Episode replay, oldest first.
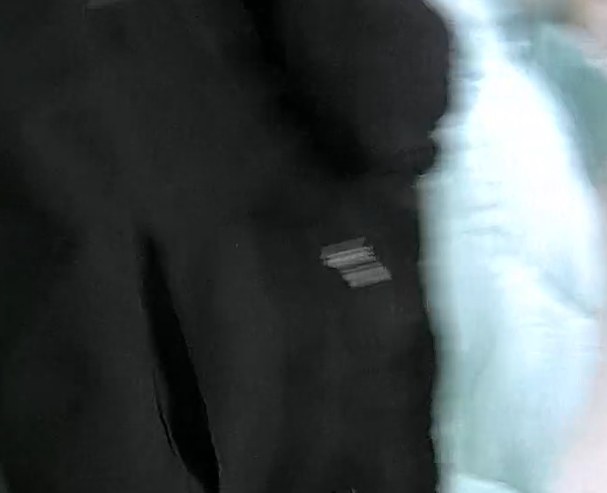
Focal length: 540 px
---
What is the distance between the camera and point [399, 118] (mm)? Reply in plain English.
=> It's 315 mm away.
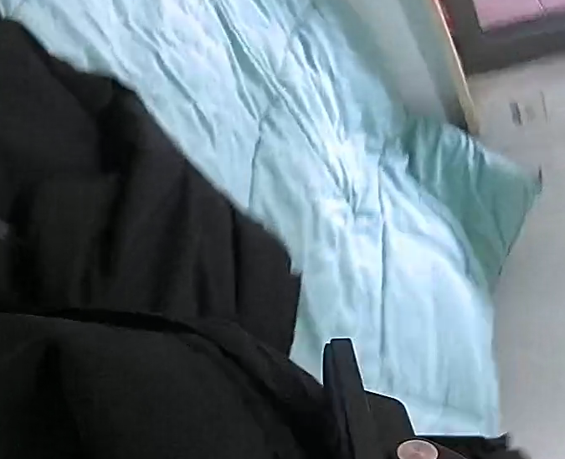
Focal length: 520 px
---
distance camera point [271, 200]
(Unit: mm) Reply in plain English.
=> Roughly 677 mm from the viewpoint.
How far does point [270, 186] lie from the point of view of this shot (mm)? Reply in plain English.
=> About 676 mm from the camera.
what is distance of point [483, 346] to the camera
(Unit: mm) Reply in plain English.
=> 911 mm or so.
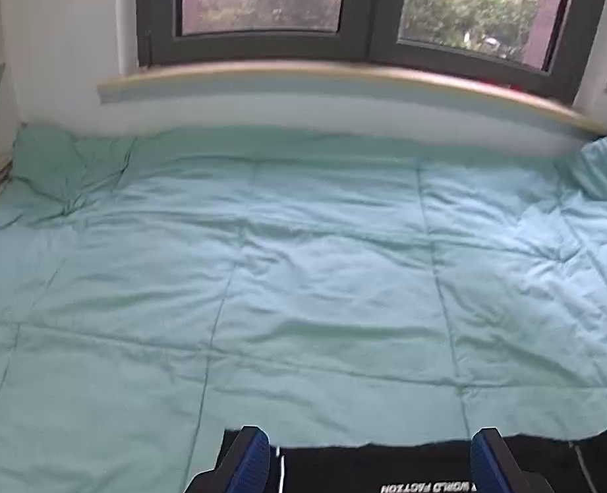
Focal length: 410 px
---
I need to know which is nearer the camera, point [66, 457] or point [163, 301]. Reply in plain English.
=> Point [66, 457].
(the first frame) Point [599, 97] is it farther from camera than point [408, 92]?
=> yes
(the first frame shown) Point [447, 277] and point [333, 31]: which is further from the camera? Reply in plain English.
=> Point [447, 277] is deeper.
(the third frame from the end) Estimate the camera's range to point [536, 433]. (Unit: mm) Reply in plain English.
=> About 741 mm.
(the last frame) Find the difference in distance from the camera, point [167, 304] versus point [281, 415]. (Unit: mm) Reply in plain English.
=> 136 mm more distance.
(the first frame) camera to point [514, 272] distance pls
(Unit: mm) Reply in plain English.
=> Somewhere near 763 mm.
